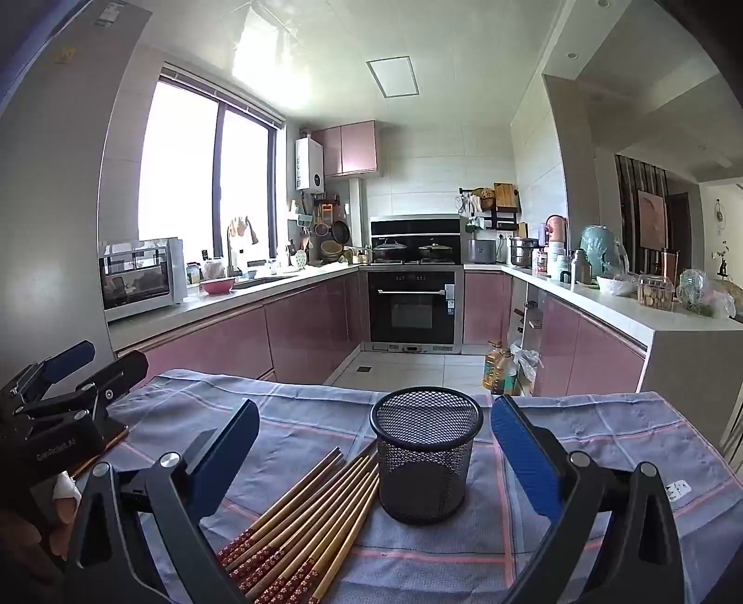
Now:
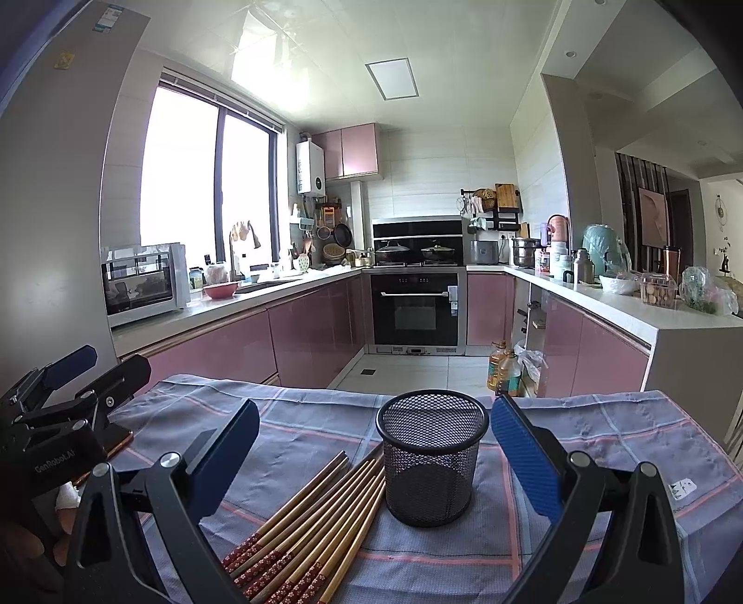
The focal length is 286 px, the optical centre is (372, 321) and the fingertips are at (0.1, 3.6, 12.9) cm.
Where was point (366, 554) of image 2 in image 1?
[359, 550]
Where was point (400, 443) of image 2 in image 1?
[394, 440]
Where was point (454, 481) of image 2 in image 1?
[447, 478]
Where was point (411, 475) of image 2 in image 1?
[404, 472]
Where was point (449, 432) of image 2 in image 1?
[443, 430]
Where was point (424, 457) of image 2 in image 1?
[418, 454]
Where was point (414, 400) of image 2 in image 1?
[408, 397]
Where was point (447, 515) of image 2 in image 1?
[440, 513]
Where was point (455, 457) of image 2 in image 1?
[449, 454]
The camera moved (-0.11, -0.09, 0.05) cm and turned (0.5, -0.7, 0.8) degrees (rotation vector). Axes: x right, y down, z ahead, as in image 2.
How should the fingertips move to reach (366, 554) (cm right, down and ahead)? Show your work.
Match in image 1: (359, 550)
Lens distortion: too large to triangulate
Depth by eye ≈ 17.4 cm
Right of the camera ≈ -0.4 cm
Down from the camera ≈ 18.7 cm
From the fingertips = (right, down, depth) − fingertips = (-0.4, 18.7, 17.4) − (0.1, 3.6, 12.9) = (-0.5, 15.1, 4.5) cm
Is that point where the fingertips would close? no
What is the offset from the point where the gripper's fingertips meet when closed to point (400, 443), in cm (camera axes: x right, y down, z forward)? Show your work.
Match in image 1: (394, 440)
Lens distortion: small
With the camera's turn undone = (394, 440) rotated by (-0.5, 0.7, -0.8) degrees = (399, 443)
Disparity in x = 399 − 400 = -1 px, too small to triangulate
Depth by eye ≈ 18.5 cm
Right of the camera ≈ 1.9 cm
Down from the camera ≈ 8.4 cm
From the fingertips = (right, down, depth) − fingertips = (1.9, 8.4, 18.5) − (0.1, 3.6, 12.9) = (1.8, 4.8, 5.6) cm
Is that point where the fingertips would close? no
